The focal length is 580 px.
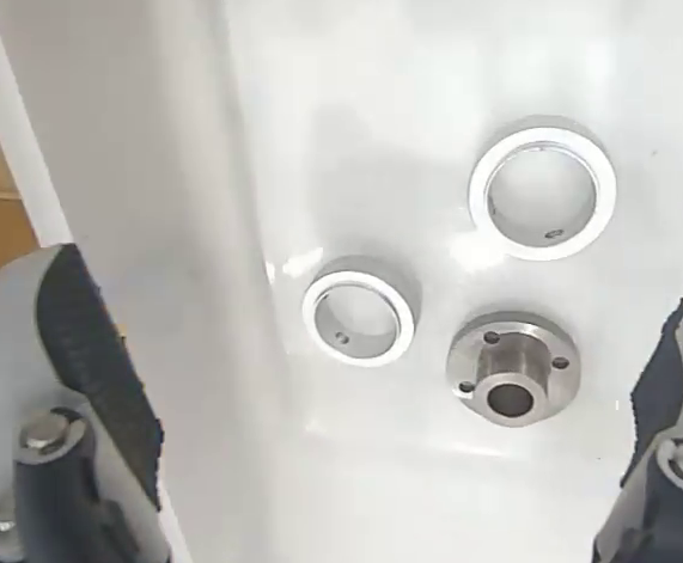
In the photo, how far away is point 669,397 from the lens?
100 millimetres

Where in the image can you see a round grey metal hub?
(513,368)

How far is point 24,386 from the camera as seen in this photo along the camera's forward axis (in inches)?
3.58

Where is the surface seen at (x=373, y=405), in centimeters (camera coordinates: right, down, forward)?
(1.6, 6.1, 28.0)

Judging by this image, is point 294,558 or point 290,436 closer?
point 290,436

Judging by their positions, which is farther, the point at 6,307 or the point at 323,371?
the point at 323,371

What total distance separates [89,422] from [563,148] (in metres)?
0.160

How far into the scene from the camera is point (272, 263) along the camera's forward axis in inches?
9.92

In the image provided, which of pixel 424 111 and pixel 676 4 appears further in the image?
pixel 424 111

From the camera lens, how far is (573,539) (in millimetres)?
294

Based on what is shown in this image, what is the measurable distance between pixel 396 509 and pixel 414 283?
0.487 ft

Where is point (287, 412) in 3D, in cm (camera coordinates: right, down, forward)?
(-2.7, 6.8, 29.7)

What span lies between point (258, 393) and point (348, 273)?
0.094m

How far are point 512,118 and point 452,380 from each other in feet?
0.380

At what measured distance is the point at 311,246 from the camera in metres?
0.242

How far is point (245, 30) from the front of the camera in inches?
7.96

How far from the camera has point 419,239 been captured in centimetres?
22.7

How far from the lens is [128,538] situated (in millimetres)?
79
